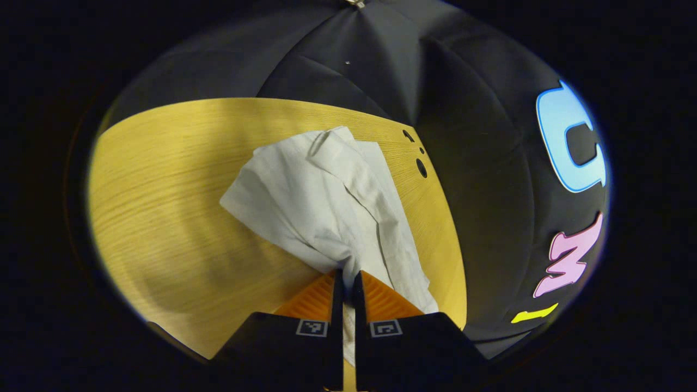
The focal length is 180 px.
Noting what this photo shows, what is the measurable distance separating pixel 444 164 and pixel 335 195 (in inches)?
18.34

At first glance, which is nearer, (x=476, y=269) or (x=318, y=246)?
(x=318, y=246)

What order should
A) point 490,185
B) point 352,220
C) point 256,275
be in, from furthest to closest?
point 490,185 > point 352,220 > point 256,275

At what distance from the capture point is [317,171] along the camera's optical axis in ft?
0.484

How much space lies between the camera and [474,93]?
11.62 inches

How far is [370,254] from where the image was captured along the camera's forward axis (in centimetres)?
16.7

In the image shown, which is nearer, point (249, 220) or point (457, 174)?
point (249, 220)

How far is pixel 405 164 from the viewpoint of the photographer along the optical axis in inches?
12.94

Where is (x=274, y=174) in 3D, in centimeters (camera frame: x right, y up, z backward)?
(-5.3, 2.0, -11.7)

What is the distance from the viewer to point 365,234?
172mm

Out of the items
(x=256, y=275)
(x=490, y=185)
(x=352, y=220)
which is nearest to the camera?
(x=256, y=275)

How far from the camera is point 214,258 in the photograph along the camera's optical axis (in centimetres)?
7.7

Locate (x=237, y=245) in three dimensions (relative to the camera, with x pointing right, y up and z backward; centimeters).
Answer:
(-7.0, -3.3, -9.1)

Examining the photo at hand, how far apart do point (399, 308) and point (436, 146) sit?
54.3 cm

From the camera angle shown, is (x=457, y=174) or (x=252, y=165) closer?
(x=252, y=165)

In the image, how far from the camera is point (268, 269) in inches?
3.94

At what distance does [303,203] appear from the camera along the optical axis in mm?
126

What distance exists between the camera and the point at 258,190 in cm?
10.7

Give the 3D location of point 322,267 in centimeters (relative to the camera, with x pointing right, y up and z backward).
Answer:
(-2.0, -6.0, -12.5)

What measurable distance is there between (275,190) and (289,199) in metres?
0.013

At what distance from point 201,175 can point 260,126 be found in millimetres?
70

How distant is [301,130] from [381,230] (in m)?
0.147

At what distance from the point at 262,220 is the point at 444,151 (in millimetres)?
537
